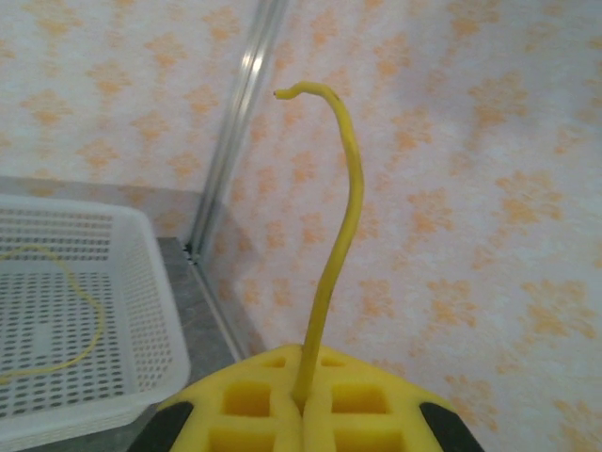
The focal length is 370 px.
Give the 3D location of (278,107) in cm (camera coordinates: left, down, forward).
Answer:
(4.2, -18.5, 59.2)

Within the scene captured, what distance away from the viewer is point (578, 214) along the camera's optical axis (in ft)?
0.936

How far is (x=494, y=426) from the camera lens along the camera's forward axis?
33.3cm

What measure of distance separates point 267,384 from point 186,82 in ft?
2.031

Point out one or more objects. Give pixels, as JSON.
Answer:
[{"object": "yellow cable", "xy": [339, 245]}]

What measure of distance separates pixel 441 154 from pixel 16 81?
1.806ft

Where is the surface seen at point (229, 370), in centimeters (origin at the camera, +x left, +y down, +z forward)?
(1.6, 3.1, 7.6)

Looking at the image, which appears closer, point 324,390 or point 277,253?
point 324,390

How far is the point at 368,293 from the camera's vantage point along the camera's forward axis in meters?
0.449

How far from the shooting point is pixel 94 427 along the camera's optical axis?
384mm

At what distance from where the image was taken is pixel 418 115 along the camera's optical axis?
1.304ft

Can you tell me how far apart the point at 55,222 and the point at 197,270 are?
26.8cm

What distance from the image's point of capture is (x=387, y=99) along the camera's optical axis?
0.429m

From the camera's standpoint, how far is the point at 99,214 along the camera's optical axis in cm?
56.8

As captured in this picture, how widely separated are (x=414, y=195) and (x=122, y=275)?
0.461 meters

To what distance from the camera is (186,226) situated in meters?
0.767

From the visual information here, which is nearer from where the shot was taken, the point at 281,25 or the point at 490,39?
the point at 490,39
